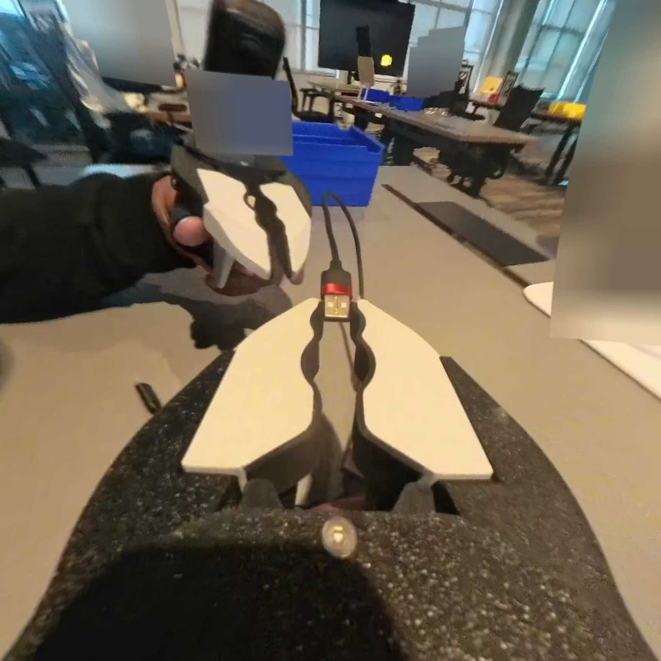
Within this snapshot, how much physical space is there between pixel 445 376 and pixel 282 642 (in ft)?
0.212

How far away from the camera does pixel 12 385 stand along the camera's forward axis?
23.4 centimetres

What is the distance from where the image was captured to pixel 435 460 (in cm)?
6.4

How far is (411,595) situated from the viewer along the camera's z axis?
0.044 m

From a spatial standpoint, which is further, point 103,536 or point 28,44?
point 28,44

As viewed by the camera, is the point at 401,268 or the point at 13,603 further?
the point at 401,268

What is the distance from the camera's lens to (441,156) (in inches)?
104.29

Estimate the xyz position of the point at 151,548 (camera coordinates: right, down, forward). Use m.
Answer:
(-0.027, 0.033, 0.049)

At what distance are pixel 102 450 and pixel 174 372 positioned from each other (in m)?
0.069

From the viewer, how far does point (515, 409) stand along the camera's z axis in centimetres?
24.7

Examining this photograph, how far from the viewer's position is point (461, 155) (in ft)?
7.962

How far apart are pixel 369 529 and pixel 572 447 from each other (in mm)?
251

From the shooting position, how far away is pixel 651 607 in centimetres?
15.9

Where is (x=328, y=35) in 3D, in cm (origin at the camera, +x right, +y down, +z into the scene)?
(-0.6, -461.1, 461.4)

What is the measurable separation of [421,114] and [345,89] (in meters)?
1.763

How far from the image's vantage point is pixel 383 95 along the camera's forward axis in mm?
3199
